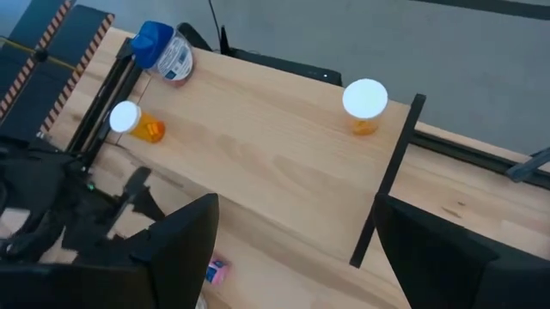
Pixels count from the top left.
The span of the white cap at pixel (365, 93) from edge to edge is five centimetres.
The true width of the blue-capped bottle at pixel (161, 46) is nine centimetres.
Comparing the orange bottle at pixel (131, 120) and the white cap at pixel (365, 93), the more distant object is the orange bottle.
